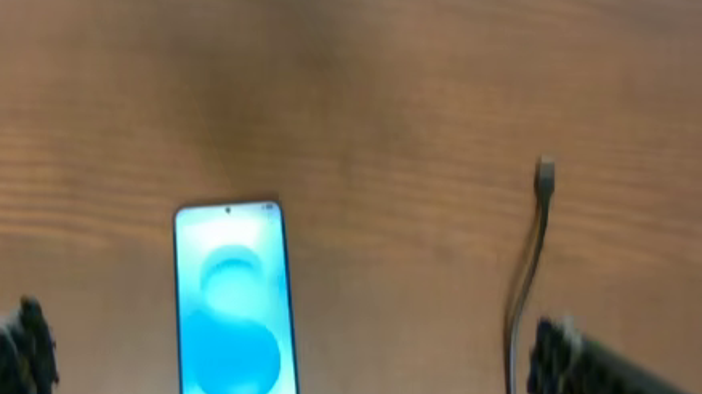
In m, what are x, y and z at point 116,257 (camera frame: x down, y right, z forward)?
(0.040, -0.157, 0.335)

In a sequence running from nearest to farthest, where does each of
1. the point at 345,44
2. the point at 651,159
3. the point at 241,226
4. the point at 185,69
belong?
the point at 241,226, the point at 185,69, the point at 345,44, the point at 651,159

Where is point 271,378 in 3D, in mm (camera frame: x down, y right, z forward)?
(114, -51, 331)

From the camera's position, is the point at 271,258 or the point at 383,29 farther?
the point at 383,29

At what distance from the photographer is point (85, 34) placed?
0.357m

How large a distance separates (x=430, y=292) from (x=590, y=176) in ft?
0.503

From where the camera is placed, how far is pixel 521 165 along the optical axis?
40.0cm

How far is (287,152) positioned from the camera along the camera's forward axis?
0.369 metres

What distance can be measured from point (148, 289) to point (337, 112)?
0.592ft

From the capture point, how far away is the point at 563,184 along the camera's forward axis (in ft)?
1.324

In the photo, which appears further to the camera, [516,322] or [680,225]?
[680,225]

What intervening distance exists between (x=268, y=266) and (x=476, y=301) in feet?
0.482

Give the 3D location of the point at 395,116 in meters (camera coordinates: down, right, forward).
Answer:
(-0.060, 0.031, 0.389)

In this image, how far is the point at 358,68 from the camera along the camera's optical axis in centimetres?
39.1

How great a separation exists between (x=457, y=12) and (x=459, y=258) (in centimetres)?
19.3

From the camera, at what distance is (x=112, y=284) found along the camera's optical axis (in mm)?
332

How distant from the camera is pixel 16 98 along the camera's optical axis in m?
0.340

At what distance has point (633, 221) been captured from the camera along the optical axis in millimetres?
409

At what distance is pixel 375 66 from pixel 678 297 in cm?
27.6

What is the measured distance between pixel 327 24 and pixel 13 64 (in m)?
0.232

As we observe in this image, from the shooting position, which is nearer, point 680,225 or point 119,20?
point 119,20

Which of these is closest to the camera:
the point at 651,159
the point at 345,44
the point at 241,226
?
the point at 241,226

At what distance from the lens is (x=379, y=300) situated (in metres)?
0.363
